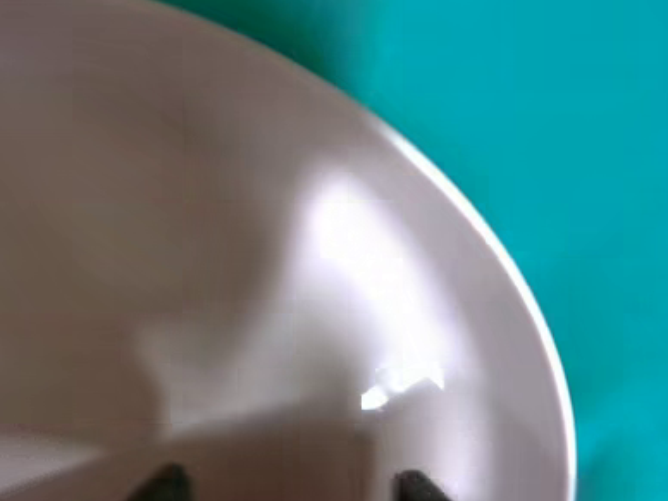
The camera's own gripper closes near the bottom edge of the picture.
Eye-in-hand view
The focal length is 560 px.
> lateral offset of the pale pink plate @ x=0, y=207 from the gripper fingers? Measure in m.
left: 0.042
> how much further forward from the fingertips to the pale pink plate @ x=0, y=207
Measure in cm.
0.8
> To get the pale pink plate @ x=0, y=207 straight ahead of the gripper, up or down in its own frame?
up
